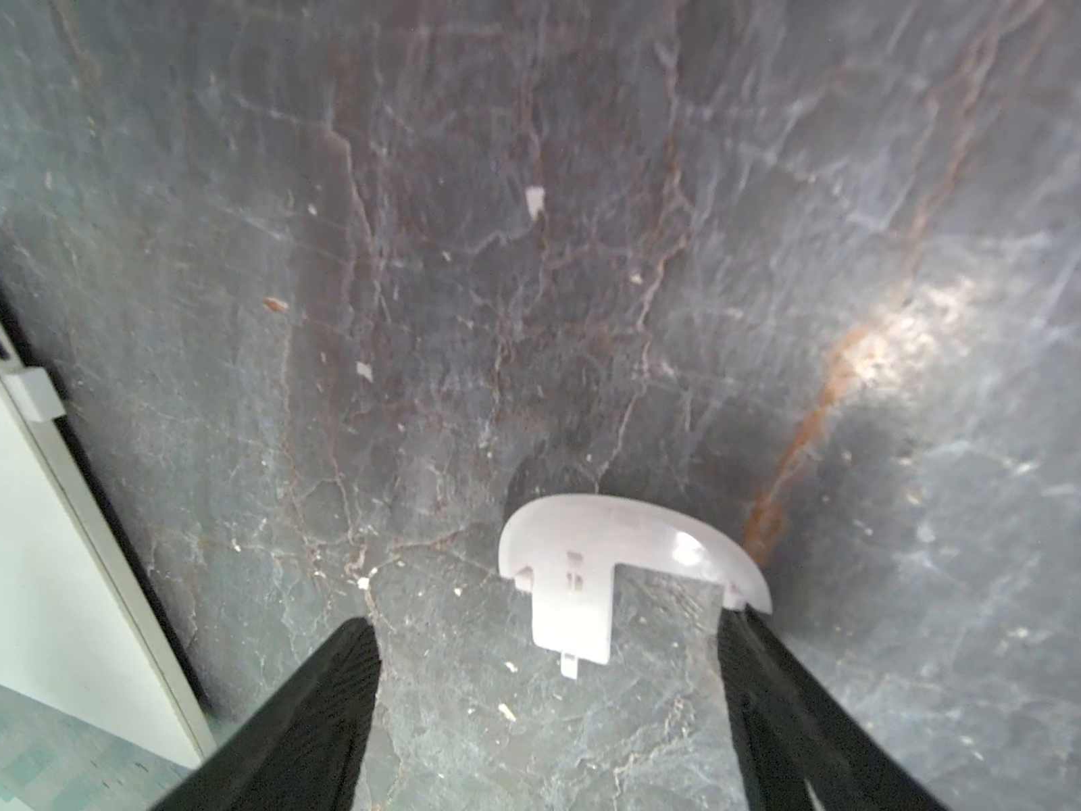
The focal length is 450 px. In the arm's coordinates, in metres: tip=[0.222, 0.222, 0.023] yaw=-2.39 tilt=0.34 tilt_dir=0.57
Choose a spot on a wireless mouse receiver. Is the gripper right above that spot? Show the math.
Wireless mouse receiver: pixel (33, 395)
Going straight down, the gripper lands at: (566, 598)
Gap right in the image ≈ -0.164 m
Gap up in the image ≈ 0.029 m
Image right, in the arm's axes = (cos(yaw), sin(yaw)) = (cos(-2.39), sin(-2.39)) = (-0.731, -0.683)
Image up, in the arm's axes = (-sin(yaw), cos(yaw)) = (0.683, -0.731)
Move = gap right · image right + gap up · image up = -0.164 · (-0.731, -0.683) + 0.029 · (0.683, -0.731) = (0.140, 0.091) m
New position = tip + move = (0.222, 0.222) + (0.140, 0.091) = (0.362, 0.313) m
Length of the move = √(0.140² + 0.091²) = 0.167 m
Lined up (within 0.02 m)? 0.167 ≥ 0.02, so no
